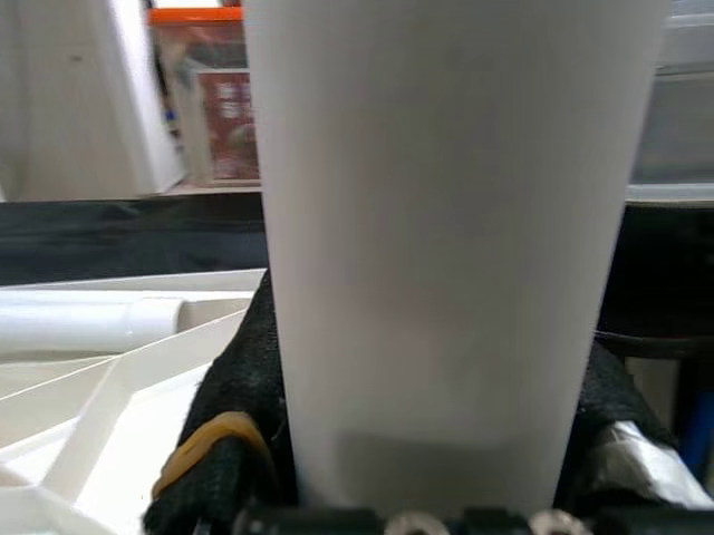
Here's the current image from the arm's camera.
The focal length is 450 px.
Is point x=653, y=339 nearer to the point the photo was taken from than point x=428, y=103?
(a) Yes
(b) No
(b) No
Is point x=527, y=247 at a shallower depth than point x=34, y=438?
(a) No
(b) Yes
(b) Yes
Checking: how far is point x=44, y=505 from my camera right now?
(a) 0.193 meters
(b) 0.106 meters
(a) 0.193 meters
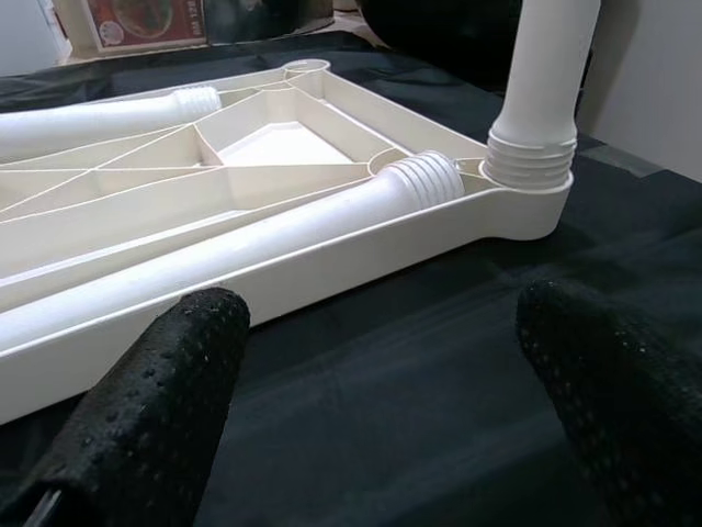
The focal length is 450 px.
Is point x=533, y=215 nearer to the point the photo was taken from than point x=97, y=259?
(a) Yes
(b) No
(b) No
Is point x=56, y=336 at a shallower depth than point x=410, y=335?
(a) Yes
(b) No
(a) Yes
Checking: how far is point x=177, y=58 from my camera right now?
(a) 0.300 meters
(b) 0.650 meters
(c) 0.441 meters
(b) 0.650 meters
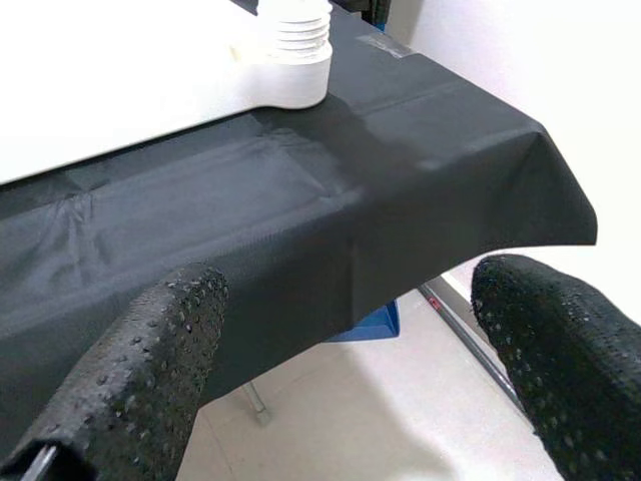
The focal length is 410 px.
Is point x=295, y=423 nearer to the point the photo was taken from than point x=31, y=269?
(a) No
(b) Yes
(a) No
Is point x=348, y=141 at a shallower depth than point x=422, y=301?
(a) Yes
(b) No
(a) Yes
Checking: how far is point x=608, y=411 from my camera right now?
(a) 0.017 meters
(b) 0.060 meters
(c) 0.113 meters
(d) 0.032 meters
(b) 0.060 meters
